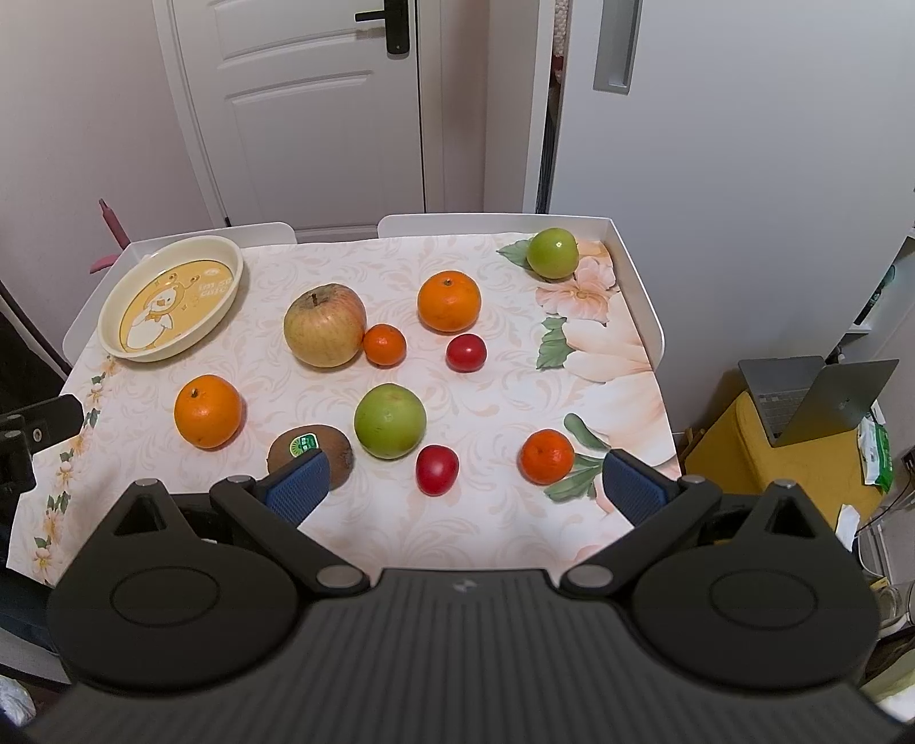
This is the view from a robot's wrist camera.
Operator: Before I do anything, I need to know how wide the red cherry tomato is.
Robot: 29 mm or so.
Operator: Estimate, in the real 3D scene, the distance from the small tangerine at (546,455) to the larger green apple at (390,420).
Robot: roughly 108 mm
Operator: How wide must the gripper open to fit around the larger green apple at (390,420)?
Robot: 53 mm, roughly.
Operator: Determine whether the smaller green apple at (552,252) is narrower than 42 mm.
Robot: Nope
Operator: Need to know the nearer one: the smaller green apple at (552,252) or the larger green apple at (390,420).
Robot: The larger green apple sits closer.
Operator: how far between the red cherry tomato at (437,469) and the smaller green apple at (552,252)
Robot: Approximately 244 mm.
